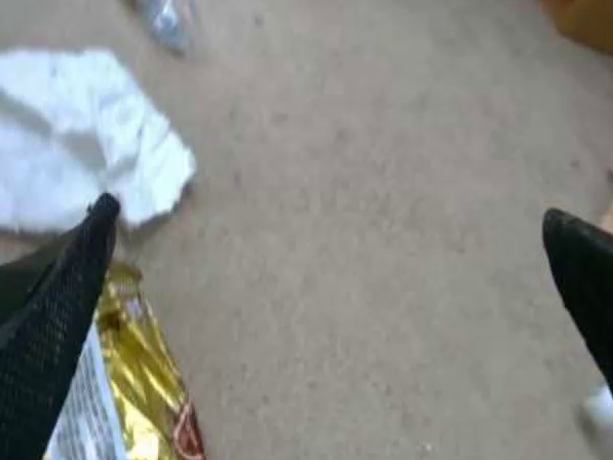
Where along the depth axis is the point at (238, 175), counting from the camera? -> 306mm.
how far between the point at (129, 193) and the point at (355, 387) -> 144mm.
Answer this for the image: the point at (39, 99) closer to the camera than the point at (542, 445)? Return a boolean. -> True
